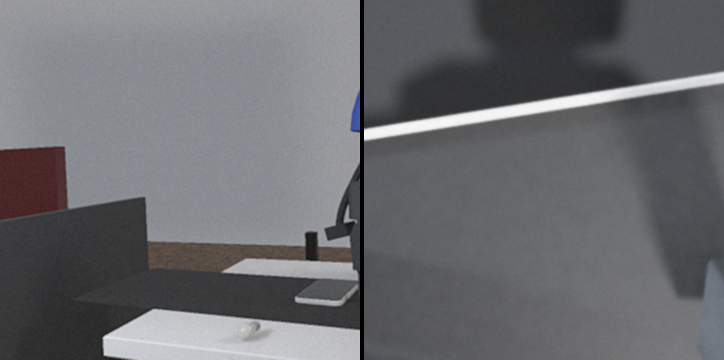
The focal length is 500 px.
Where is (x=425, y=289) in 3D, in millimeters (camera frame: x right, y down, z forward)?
(-24, 22, 104)

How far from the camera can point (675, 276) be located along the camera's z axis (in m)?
0.10

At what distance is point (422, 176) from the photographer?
0.310ft

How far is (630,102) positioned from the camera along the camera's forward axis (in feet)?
0.29

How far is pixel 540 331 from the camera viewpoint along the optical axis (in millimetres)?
107

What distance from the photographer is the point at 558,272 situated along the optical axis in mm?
102

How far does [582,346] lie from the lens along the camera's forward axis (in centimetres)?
10.8

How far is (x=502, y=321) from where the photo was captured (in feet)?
0.35

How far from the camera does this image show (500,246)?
10.0 cm

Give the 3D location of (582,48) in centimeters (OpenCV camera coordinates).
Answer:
(0.6, -2.1, 7.8)

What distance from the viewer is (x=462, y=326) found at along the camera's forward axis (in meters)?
0.11

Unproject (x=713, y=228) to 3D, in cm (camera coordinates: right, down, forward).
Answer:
(3.3, 0.9, 9.8)
